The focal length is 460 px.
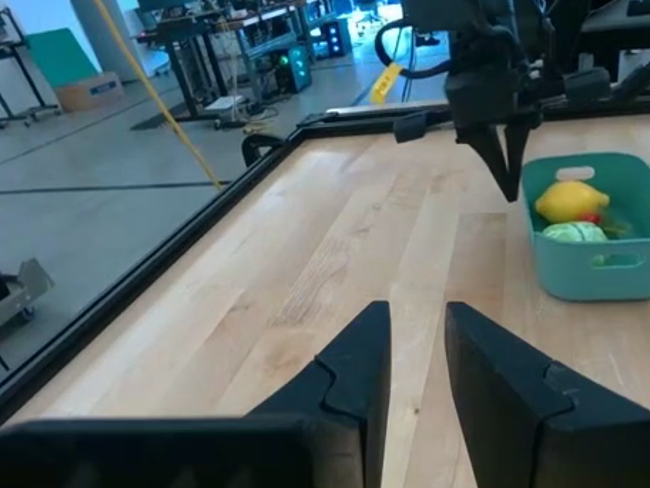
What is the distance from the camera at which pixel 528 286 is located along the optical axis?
0.36m

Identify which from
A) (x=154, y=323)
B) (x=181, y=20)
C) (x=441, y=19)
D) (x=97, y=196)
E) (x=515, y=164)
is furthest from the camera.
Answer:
(x=181, y=20)

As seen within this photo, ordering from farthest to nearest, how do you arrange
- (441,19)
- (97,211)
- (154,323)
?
(97,211) > (154,323) > (441,19)

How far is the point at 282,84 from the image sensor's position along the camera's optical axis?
4.55 m

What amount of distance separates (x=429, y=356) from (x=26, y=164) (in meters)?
5.21

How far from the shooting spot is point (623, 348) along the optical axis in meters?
0.28

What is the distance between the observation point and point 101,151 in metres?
4.52

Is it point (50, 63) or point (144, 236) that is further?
point (50, 63)

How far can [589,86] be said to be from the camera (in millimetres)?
326

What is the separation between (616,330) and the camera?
295 mm

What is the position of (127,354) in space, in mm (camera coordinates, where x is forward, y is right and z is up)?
(404, -162, -92)

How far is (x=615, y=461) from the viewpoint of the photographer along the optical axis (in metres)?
0.04

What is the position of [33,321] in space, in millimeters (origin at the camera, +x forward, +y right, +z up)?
(2144, -1251, -338)

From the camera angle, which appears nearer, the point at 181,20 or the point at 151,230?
the point at 151,230

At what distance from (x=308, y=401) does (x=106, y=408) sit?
13.59 inches

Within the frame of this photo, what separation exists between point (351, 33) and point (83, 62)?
326.5 cm

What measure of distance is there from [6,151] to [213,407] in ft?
19.18

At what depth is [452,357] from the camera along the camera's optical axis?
0.09 meters

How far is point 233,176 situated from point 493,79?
2978 mm

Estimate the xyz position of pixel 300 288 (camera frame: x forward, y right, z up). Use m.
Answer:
(0.431, -0.021, -0.041)

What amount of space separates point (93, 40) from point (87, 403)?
258.43 inches

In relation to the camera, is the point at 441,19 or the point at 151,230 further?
the point at 151,230

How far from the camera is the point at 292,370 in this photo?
0.34 m
